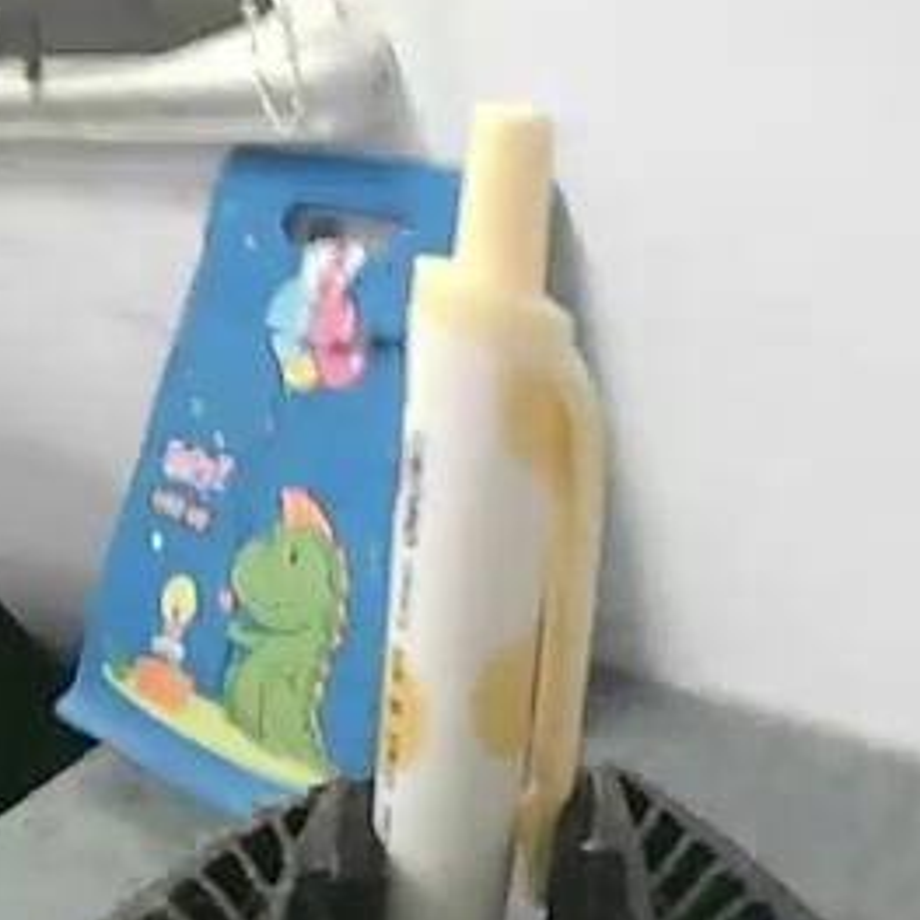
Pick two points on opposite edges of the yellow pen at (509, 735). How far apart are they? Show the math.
Real size ≈ 1.5 cm
Edges: (387, 726), (578, 741)
Size in the image = √((578 - 387)² + (741 - 726)²) = 192 px
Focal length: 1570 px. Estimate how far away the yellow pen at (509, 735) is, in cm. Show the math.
Depth = focal length × real size / size in the image = 1570 × 1.5 / 192 = 12.3 cm
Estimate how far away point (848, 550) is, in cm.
60.7
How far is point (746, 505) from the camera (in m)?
0.62
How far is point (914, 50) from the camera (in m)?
0.48
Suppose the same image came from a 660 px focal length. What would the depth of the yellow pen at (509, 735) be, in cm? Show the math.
Depth = focal length × real size / size in the image = 660 × 1.5 / 192 = 5.2 cm
